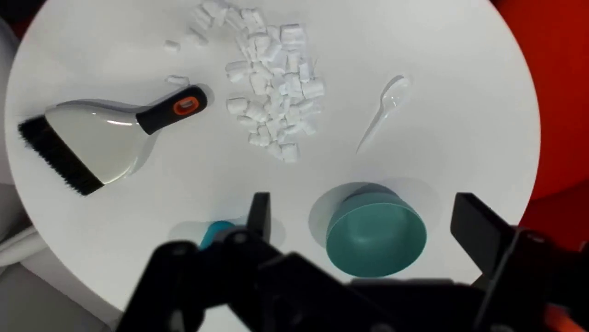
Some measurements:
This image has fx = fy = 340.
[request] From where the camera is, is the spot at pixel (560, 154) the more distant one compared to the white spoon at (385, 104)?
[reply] Yes
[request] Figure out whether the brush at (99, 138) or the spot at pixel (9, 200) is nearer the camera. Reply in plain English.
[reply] When the spot at pixel (9, 200) and the brush at (99, 138) are compared by distance to the camera, the closer is the brush at (99, 138).
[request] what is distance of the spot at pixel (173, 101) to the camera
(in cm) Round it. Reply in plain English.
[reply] The camera sees the spot at pixel (173, 101) at a depth of 47 cm.
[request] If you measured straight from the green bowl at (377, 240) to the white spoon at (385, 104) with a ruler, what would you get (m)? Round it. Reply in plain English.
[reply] Straight-line distance, the green bowl at (377, 240) to the white spoon at (385, 104): 0.27 m.
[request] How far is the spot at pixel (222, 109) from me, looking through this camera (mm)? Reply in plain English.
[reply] The spot at pixel (222, 109) lies at roughly 511 mm from the camera.
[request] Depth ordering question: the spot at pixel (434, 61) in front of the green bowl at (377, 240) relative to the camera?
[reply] Yes
